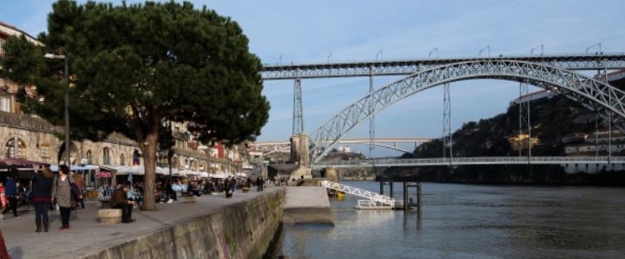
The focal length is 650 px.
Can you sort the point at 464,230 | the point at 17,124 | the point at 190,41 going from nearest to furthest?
the point at 190,41 < the point at 17,124 < the point at 464,230

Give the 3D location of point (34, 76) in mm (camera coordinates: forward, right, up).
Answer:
(19850, -8865, 1704)

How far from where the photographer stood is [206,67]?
19.0m

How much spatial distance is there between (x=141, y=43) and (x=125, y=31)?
0.67 metres

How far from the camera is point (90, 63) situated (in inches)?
711

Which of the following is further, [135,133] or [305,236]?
[305,236]

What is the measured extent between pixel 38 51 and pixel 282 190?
106 ft

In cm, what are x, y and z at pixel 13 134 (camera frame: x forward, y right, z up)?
(2980, -1437, -25)

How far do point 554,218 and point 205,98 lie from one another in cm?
3421

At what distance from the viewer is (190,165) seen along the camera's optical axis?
210 feet

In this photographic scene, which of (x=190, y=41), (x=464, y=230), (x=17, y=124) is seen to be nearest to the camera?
(x=190, y=41)

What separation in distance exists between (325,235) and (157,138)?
15.9m

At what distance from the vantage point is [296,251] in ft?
91.9

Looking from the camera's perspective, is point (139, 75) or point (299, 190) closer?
point (139, 75)

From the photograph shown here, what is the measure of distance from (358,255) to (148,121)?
35.5 feet

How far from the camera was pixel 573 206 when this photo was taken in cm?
5825

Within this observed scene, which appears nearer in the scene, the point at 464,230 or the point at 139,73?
the point at 139,73

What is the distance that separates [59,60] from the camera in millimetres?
19987

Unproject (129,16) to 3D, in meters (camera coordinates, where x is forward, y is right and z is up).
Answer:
(19.09, -5.50, 3.42)

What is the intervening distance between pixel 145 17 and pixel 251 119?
5.14 meters

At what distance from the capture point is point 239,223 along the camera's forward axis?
2215 cm

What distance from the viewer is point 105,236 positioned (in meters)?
12.1

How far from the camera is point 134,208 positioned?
79.1 feet
